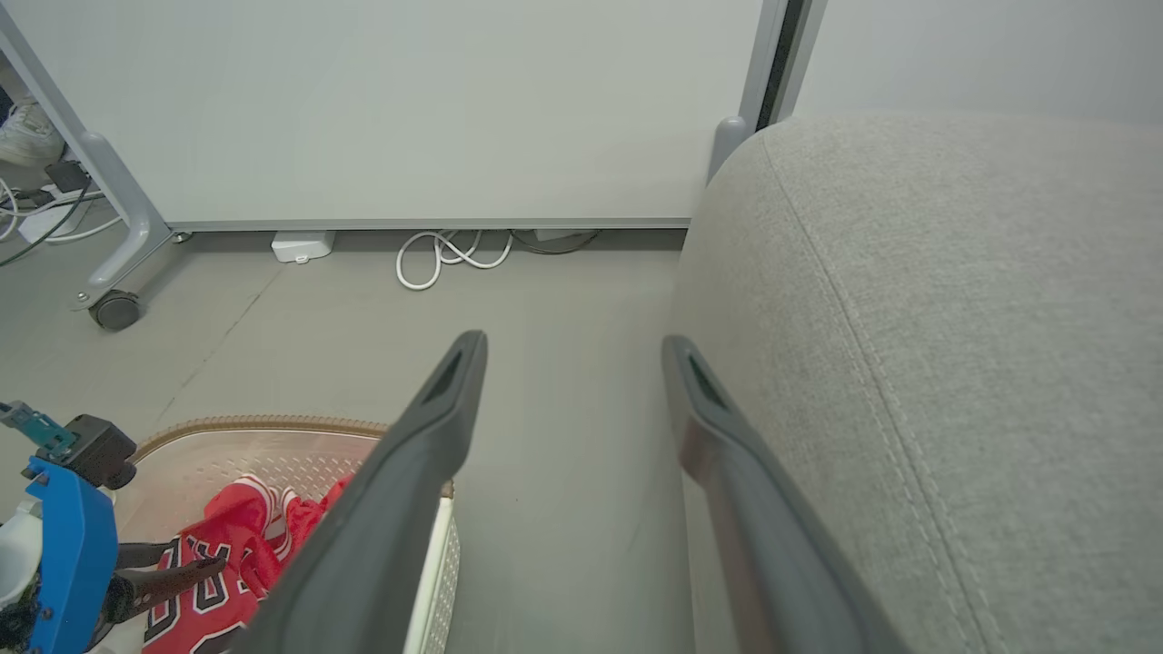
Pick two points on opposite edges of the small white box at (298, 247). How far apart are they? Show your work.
True span ≈ 9.7 cm
Edges: (272, 247), (332, 247)
Span in pixels = 332 - 272 = 60 px
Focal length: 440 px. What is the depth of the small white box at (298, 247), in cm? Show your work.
Depth = focal length * true span / span in pixels = 440 * 9.7 / 60 = 71.1 cm
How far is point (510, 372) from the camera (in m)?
0.592
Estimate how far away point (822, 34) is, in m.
0.514
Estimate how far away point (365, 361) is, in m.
0.611
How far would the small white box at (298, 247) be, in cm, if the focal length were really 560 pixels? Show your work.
Depth = focal length * true span / span in pixels = 560 * 9.7 / 60 = 90.5 cm
